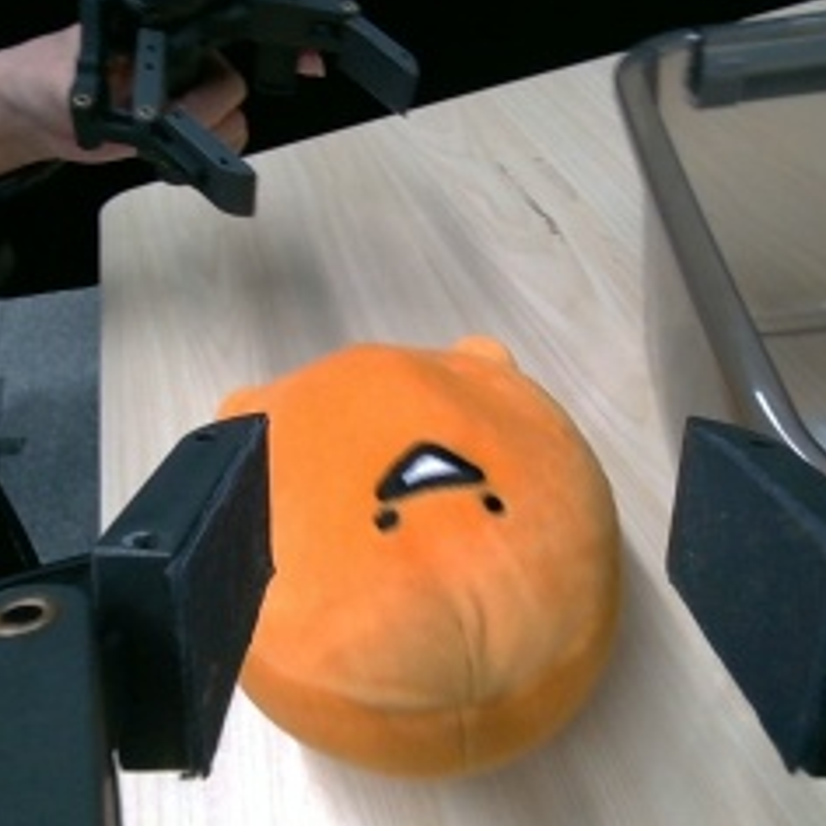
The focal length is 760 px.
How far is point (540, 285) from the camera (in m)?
0.40
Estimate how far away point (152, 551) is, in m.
0.07
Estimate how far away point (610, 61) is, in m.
0.58
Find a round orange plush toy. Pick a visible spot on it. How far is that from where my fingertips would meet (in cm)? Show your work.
Where the fingertips would meet: at (458, 471), depth: about 11.2 cm
Round orange plush toy: at (428, 659), depth: about 17.5 cm
Ahead = object depth - fingertip depth = 17.5 - 11.2 = 6.3 cm
Right of the fingertips: about -0.2 cm
Down from the fingertips: about 4.8 cm
Distance = sqrt(ahead^2 + right^2 + down^2) = sqrt(6.3^2 + (-0.2)^2 + 4.8^2) = 7.9 cm
